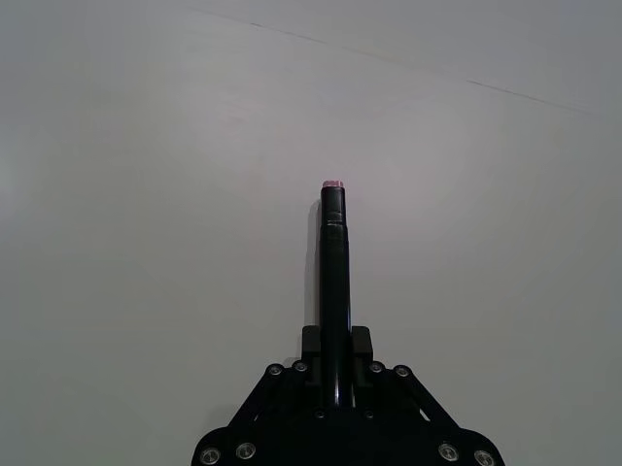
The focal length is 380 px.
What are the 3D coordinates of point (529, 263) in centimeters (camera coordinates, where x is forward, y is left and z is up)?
(22.0, -12.5, -1.7)

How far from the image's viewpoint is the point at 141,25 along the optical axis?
250 millimetres

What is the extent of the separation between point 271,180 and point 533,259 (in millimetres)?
159

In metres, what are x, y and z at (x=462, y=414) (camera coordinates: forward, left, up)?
(0.186, -0.073, -0.088)

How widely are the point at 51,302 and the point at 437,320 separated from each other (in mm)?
194

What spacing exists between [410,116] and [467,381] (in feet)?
0.540

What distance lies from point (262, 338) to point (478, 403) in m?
0.112

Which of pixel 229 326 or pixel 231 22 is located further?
pixel 231 22

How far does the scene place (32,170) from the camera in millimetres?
204

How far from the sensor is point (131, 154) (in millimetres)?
215

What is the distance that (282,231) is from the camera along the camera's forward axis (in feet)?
0.687

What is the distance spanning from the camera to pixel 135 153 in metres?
0.216

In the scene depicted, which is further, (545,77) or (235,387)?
(545,77)

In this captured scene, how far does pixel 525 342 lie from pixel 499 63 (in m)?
0.200

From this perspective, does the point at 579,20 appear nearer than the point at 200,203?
No

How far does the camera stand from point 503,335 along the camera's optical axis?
0.666ft

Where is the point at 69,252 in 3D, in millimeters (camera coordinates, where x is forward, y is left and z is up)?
(191, 123, -9)

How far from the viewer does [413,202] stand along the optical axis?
226 millimetres

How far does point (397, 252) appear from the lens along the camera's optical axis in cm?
21.3

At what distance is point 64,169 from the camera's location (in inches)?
8.15
